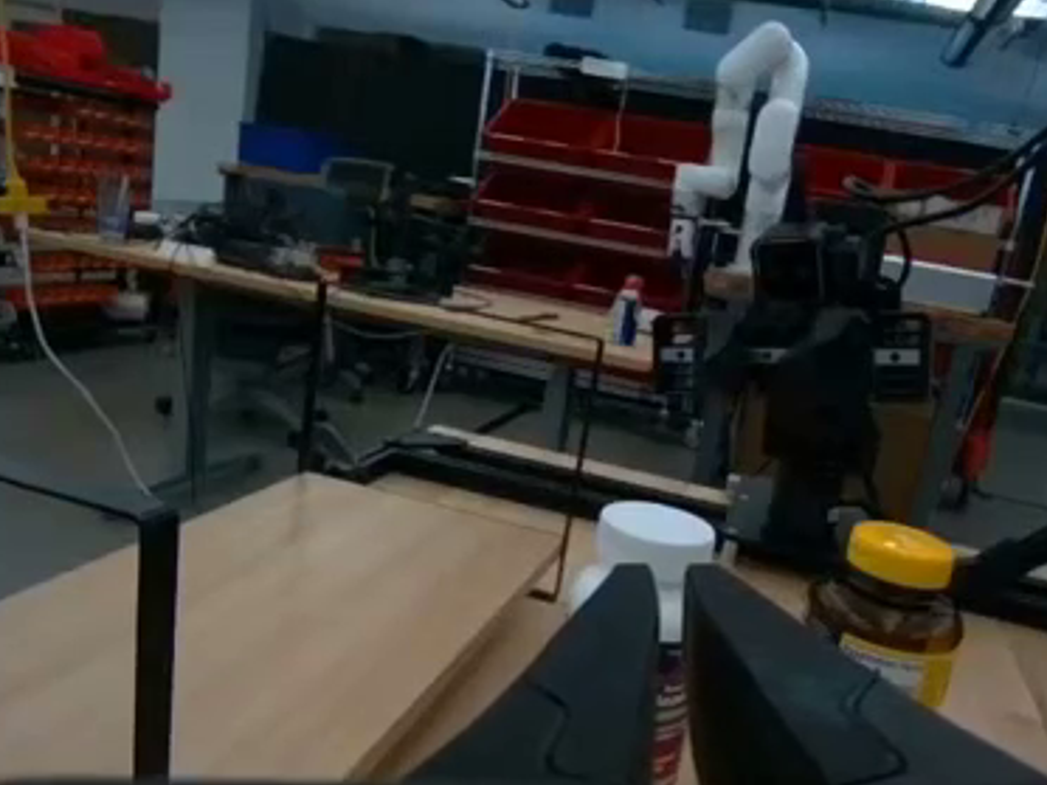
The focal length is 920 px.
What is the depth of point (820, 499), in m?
0.751
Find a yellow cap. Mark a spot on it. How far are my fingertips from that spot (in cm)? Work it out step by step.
Where the fingertips would meet: pixel (682, 616), depth ≈ 11.0 cm
Yellow cap: pixel (902, 555), depth ≈ 41.0 cm
Ahead = object depth − fingertip depth = 41.0 − 11.0 = 30.0 cm
Right of the fingertips ≈ 12.7 cm
Down from the fingertips ≈ 2.5 cm
Distance = √(ahead² + right² + down²) = √(30.0² + 12.7² + 2.5²) = 32.7 cm
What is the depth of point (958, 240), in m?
2.737
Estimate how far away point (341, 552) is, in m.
0.522
